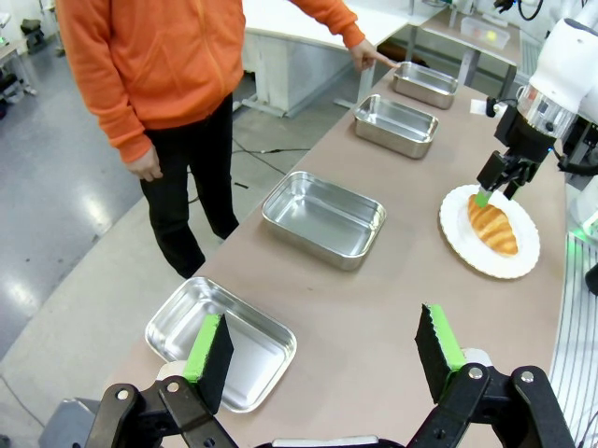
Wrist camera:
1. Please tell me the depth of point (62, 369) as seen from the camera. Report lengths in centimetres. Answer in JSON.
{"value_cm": 119.4}
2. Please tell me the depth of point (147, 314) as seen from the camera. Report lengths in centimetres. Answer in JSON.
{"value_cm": 139.8}
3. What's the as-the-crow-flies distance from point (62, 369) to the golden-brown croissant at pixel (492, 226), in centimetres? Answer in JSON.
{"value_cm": 171.2}
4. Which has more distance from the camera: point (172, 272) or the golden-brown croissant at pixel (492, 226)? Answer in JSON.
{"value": "point (172, 272)"}
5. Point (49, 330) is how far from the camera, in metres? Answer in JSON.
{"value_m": 1.292}
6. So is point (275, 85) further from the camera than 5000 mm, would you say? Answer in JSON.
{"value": false}
